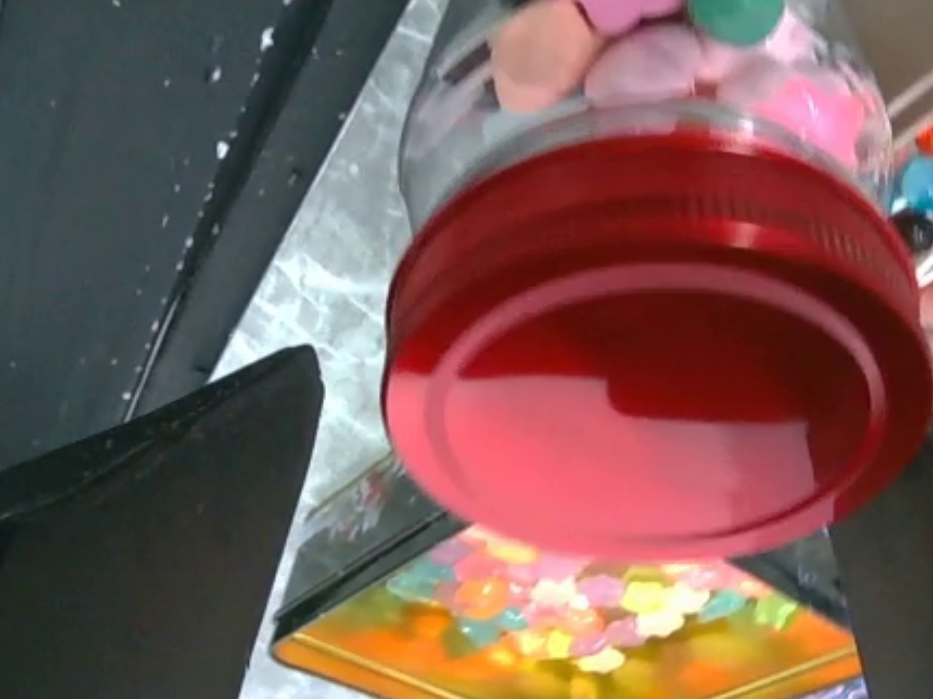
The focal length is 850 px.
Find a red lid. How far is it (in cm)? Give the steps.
Location: (660, 354)
Edge pixels: (388, 369), (918, 326)
Apparent span = √((918 − 388)² + (369 − 326)²) = 532 px
Physical span ≈ 5.5 cm
Depth = focal length × physical span / apparent span = 850 × 5.5 / 532 = 8.8 cm
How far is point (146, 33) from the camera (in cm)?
20.8
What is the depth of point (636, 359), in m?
0.091
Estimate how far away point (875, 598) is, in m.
0.110
